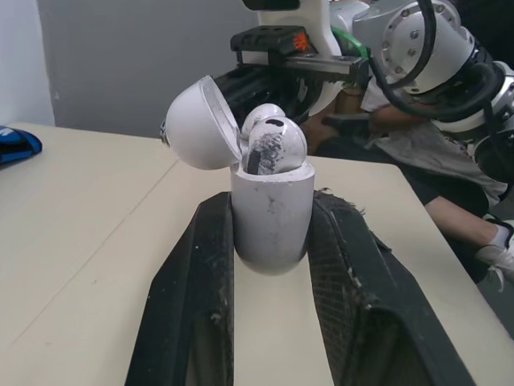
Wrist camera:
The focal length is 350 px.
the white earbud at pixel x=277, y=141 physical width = 1.3 centimeters.
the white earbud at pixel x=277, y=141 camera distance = 8.0 centimeters.
